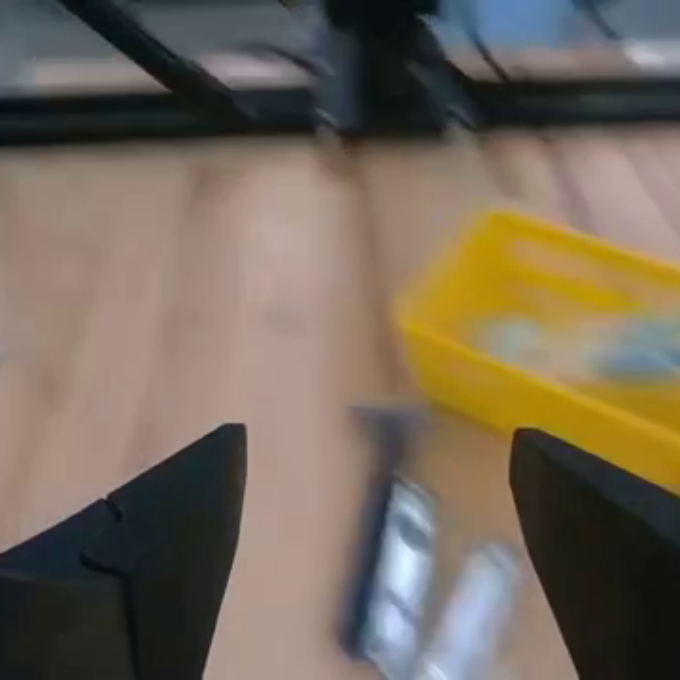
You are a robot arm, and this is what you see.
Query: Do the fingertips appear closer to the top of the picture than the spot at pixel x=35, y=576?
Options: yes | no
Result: yes
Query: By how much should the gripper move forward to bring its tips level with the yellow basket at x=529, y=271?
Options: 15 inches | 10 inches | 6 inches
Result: 10 inches
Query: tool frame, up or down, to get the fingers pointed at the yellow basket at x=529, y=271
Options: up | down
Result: down
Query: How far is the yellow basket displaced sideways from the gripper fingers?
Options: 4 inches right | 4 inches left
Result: 4 inches right
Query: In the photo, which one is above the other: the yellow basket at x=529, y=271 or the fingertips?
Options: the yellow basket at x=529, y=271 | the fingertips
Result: the yellow basket at x=529, y=271
